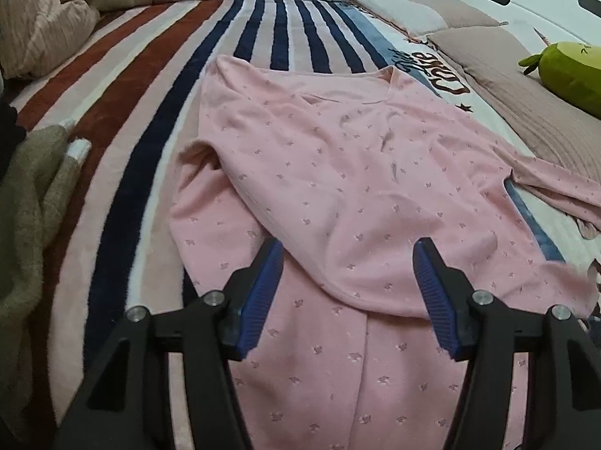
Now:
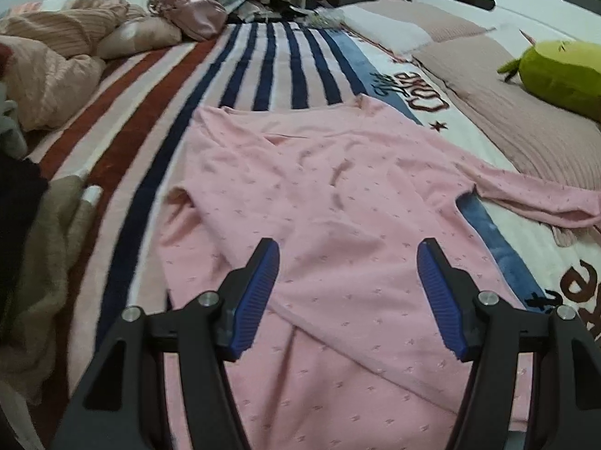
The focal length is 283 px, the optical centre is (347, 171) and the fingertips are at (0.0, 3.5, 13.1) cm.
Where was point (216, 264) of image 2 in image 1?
[256, 245]
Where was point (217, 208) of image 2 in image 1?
[253, 171]
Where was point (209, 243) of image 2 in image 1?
[245, 217]
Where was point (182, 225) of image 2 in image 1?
[202, 192]
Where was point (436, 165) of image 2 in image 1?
[476, 146]
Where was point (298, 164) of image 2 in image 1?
[340, 128]
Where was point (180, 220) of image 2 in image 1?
[200, 186]
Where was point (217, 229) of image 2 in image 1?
[257, 197]
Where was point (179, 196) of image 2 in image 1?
[198, 154]
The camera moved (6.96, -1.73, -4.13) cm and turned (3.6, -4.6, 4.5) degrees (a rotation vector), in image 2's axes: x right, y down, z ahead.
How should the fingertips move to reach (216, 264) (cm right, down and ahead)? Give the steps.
Same point in image 1: (256, 245)
Lens distortion: too large to triangulate
Depth ≈ 21.0 cm
Right of the camera ≈ -10.9 cm
Down from the camera ≈ 7.8 cm
Offset = (right, down, depth) - fingertips = (-10.9, 7.8, 21.0) - (0.0, 3.5, 13.1) = (-10.9, 4.3, 7.9) cm
Between the fingers? no
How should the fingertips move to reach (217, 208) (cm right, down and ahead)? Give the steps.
Same point in image 1: (253, 171)
Lens distortion: too large to triangulate
Depth ≈ 24.1 cm
Right of the camera ≈ -12.0 cm
Down from the camera ≈ 3.5 cm
Offset = (right, down, depth) - fingertips = (-12.0, 3.5, 24.1) - (0.0, 3.5, 13.1) = (-12.0, 0.0, 11.0) cm
Between the fingers? no
